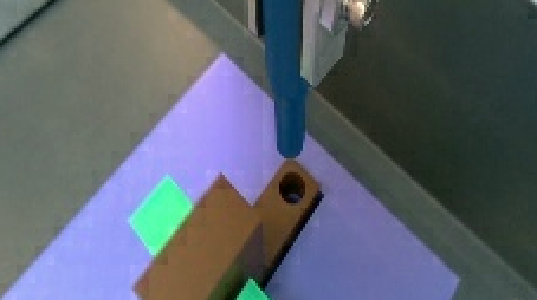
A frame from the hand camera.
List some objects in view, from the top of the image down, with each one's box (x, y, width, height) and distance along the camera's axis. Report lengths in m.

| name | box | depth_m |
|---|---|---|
| brown block | [253, 161, 66, 115] | 0.286 |
| green block | [130, 177, 64, 78] | 0.216 |

